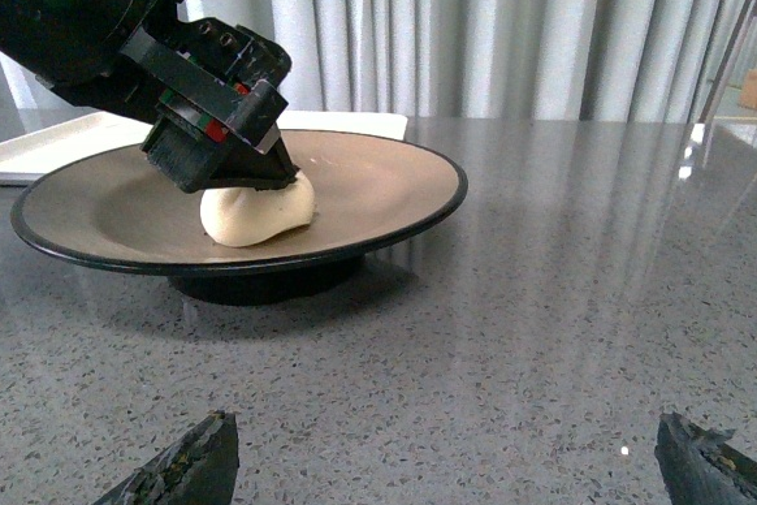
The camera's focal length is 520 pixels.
In the pointing direction, the distance still to close between the jaws and the plate seen at (106, 211) is 0.182m.
Aligning the TCP with the plate seen at (106, 211) requires a shift to the left.
